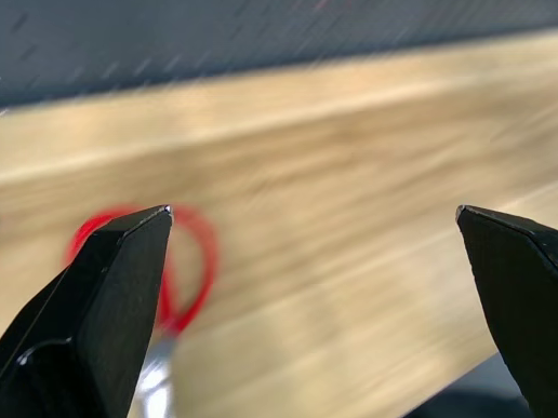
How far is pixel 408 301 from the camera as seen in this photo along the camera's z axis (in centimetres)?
30.2

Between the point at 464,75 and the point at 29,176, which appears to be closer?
the point at 29,176

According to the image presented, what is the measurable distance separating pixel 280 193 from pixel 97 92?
0.495ft

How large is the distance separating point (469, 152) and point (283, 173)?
191 mm

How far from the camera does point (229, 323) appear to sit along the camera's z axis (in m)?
0.26

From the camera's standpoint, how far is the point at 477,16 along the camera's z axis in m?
0.43

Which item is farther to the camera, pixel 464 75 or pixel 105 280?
pixel 464 75

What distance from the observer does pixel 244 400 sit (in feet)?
0.80

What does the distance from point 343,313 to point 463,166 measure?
19.3 cm

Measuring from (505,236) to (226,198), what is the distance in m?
0.23

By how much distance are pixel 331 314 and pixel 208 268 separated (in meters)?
0.09

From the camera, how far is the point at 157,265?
0.316 feet

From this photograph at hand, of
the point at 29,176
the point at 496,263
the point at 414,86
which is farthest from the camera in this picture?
the point at 414,86

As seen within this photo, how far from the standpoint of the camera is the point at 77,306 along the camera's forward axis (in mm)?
65

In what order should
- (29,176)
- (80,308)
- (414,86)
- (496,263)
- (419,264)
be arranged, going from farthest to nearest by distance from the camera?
(414,86), (419,264), (29,176), (496,263), (80,308)

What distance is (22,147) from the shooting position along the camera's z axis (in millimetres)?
276

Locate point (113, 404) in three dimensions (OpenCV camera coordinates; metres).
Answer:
(-0.028, 0.033, 0.072)

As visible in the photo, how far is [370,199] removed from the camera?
13.24 inches

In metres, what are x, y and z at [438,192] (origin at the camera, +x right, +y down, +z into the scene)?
(0.136, -0.014, 0.361)

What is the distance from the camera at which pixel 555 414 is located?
72 millimetres

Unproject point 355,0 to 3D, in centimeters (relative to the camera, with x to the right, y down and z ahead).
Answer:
(6.1, -16.9, 33.7)

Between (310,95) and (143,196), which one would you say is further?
(310,95)
